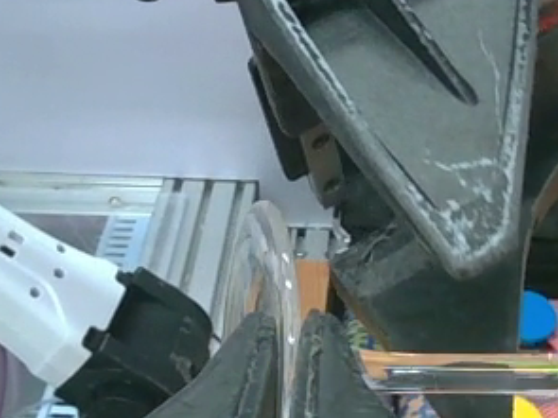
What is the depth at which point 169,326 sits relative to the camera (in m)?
0.470

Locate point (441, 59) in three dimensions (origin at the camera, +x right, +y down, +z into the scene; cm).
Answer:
(3.2, -2.9, 16.1)

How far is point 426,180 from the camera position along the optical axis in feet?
0.489

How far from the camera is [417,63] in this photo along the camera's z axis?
164mm

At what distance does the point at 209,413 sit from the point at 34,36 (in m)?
0.659

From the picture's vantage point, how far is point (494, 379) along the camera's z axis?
17.0cm

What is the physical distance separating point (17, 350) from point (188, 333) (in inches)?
3.71

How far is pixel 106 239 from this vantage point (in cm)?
73.0

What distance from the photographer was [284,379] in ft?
0.377

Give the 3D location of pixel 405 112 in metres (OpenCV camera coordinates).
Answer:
(0.025, -0.019, 0.158)

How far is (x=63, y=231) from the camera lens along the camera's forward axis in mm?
738

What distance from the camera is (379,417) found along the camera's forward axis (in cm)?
9.6

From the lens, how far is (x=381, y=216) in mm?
242

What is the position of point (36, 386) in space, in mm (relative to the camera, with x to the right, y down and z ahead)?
(-179, 132, 604)

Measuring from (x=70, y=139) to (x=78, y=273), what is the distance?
34.2 centimetres

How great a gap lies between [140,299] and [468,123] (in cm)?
34.2

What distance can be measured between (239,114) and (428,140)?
0.590m

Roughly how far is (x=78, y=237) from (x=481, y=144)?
2.036 feet
